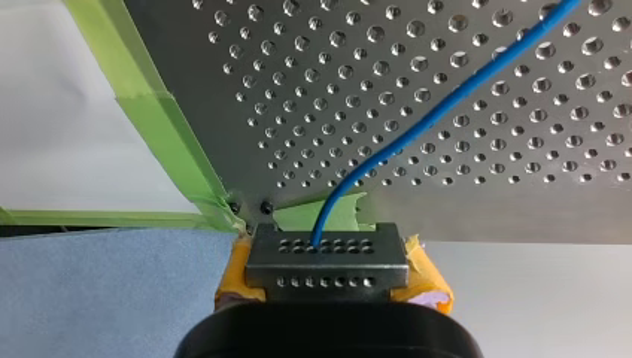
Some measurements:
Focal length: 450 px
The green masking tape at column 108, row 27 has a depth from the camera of 268 mm.
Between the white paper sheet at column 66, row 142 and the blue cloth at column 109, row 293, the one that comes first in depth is the white paper sheet.
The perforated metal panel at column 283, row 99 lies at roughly 282 mm from the camera.
